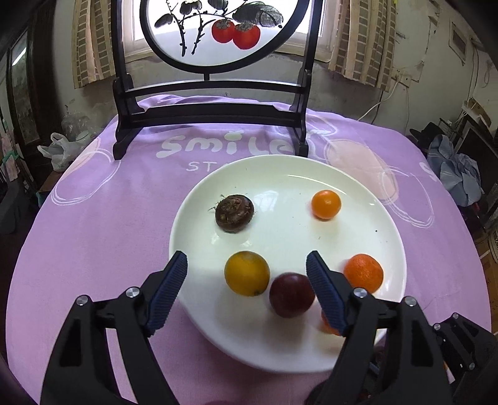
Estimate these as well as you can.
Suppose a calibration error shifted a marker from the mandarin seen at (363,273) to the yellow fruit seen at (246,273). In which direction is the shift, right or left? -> left
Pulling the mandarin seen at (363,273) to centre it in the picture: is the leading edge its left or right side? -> left
